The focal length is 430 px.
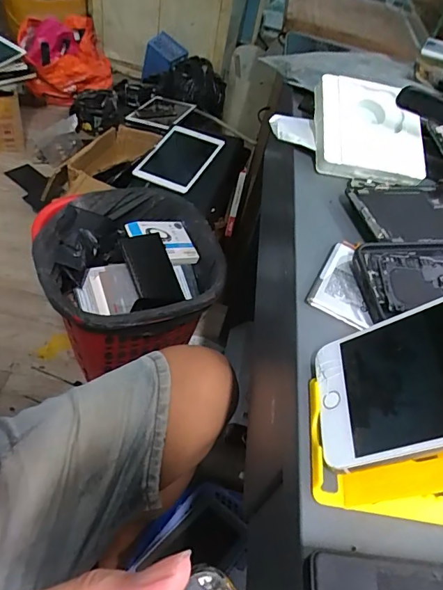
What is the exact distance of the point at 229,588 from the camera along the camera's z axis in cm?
15.2

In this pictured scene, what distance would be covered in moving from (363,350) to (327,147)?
0.22m

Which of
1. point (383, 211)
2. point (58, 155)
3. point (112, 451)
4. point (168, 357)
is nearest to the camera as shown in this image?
point (383, 211)

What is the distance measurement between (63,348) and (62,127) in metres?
0.88

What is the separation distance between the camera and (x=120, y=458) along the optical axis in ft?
1.34

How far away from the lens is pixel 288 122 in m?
0.44

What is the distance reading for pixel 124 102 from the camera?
150.5 centimetres

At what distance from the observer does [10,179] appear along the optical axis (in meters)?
1.38

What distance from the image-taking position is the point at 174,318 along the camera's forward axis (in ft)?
2.43

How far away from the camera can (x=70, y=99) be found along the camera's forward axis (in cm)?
163.6

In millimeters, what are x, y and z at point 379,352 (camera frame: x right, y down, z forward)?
(86, 31, 236)

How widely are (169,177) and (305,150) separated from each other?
2.512 ft

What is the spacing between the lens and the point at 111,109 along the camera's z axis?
1.48 metres

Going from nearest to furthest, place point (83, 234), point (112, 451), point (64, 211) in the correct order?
point (112, 451) → point (83, 234) → point (64, 211)

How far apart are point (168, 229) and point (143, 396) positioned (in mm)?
522

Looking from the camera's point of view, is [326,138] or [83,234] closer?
[326,138]

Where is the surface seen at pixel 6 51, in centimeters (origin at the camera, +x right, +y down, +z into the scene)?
(-65.7, -74.4, 132.9)

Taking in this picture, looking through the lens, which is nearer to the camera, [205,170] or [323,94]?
[323,94]

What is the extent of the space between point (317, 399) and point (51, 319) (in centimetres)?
97.7

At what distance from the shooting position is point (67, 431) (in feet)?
1.31

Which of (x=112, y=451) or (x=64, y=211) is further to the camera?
(x=64, y=211)

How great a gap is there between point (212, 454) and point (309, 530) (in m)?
0.79

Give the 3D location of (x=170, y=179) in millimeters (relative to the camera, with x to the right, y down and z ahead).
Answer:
(-132, -298, 1125)
